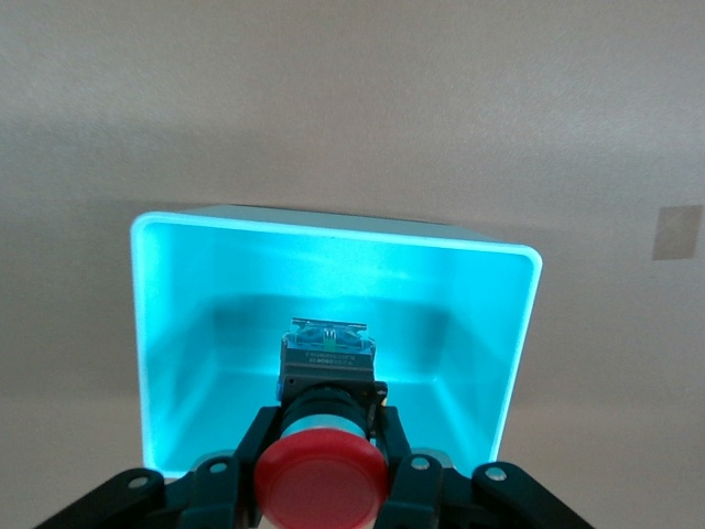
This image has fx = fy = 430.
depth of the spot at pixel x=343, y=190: 214 mm
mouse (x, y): Not in this picture
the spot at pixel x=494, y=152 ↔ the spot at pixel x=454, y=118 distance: 27 mm
